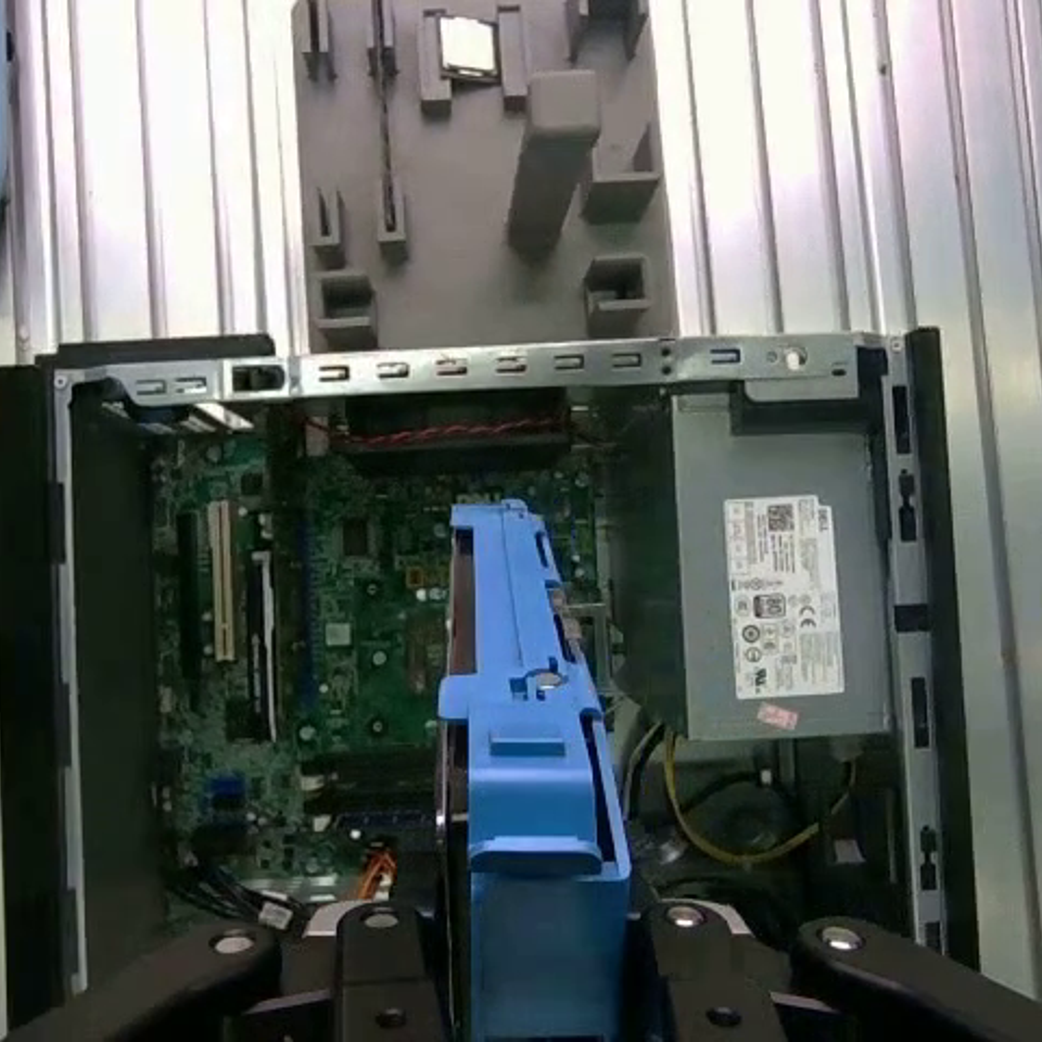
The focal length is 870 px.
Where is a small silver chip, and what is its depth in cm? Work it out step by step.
Position in the image: (463, 37)
Endpoints: (441, 47), (496, 47)
Apparent span = 496 - 441 = 55 px
Physical span ~ 3.2 cm
Depth = focal length * physical span / apparent span = 870 * 3.2 / 55 = 50.6 cm
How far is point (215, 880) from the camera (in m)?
0.42
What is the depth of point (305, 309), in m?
0.50
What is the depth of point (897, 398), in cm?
32.9
